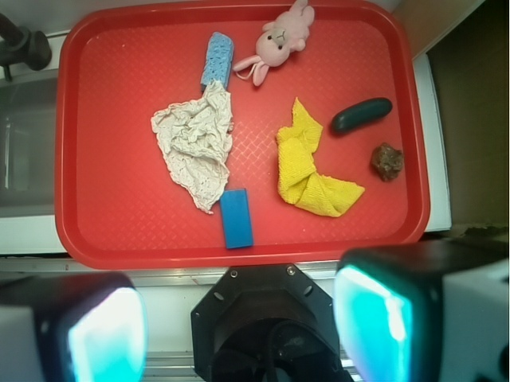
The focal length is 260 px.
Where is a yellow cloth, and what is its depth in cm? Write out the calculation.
Position in the image: (311, 171)
Edges: (279, 129), (339, 217)
Span in the image = sqrt((339 - 279)**2 + (217 - 129)**2) = 107 px
Physical span ~ 11.6 cm
Depth = focal length * physical span / span in the image = 260 * 11.6 / 107 = 28.2 cm
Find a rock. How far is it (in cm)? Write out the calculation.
Position in the image: (387, 161)
Edges: (372, 155), (401, 170)
Span in the image = sqrt((401 - 372)**2 + (170 - 155)**2) = 33 px
Physical span ~ 3.4 cm
Depth = focal length * physical span / span in the image = 260 * 3.4 / 33 = 26.8 cm
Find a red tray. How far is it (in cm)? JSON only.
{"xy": [96, 239], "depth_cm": 29.5}
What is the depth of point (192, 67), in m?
0.310
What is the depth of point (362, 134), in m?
0.301
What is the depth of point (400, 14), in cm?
29.4
